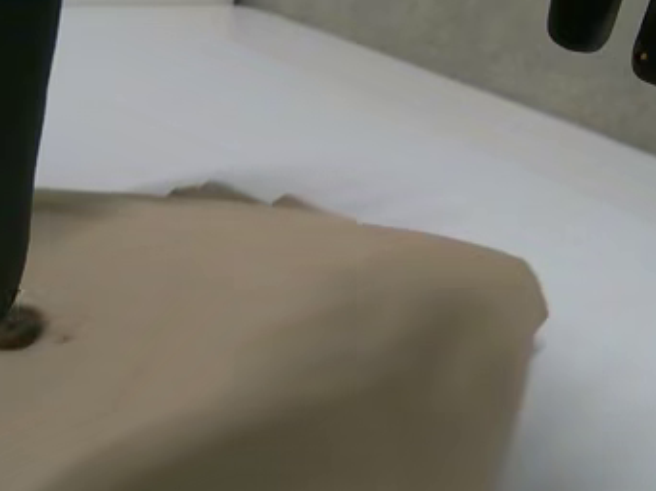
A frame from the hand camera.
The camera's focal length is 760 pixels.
estimated depth of pixel x=587, y=424: 28.0 centimetres
pixel x=618, y=102 range from camera: 65.6 centimetres
sensor-to-pixel x=585, y=451 distance: 26.6 centimetres
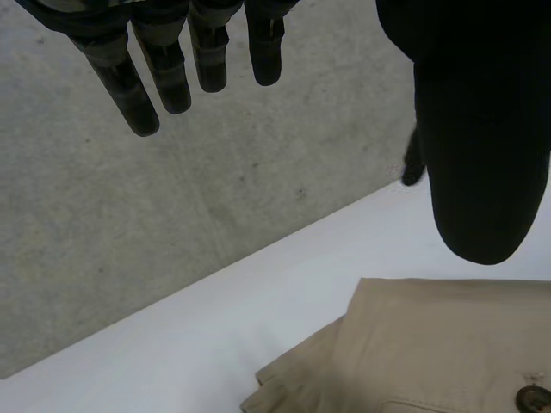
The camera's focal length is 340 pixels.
estimated depth of pixel x=323, y=155: 76.5 centimetres
the grey concrete wall at x=173, y=224 range from camera: 64.7 centimetres
sensor-to-pixel x=387, y=243 distance: 49.2 centimetres
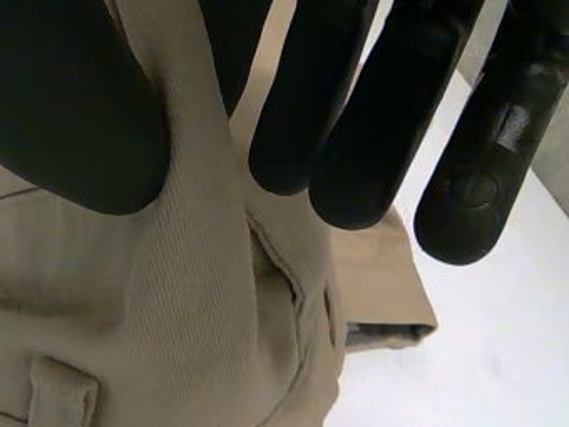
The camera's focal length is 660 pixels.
estimated depth of pixel x=516, y=228: 57.5 centimetres
pixel x=539, y=345 range from camera: 45.8 centimetres
sensor-to-pixel x=517, y=285 distance: 49.9 centimetres
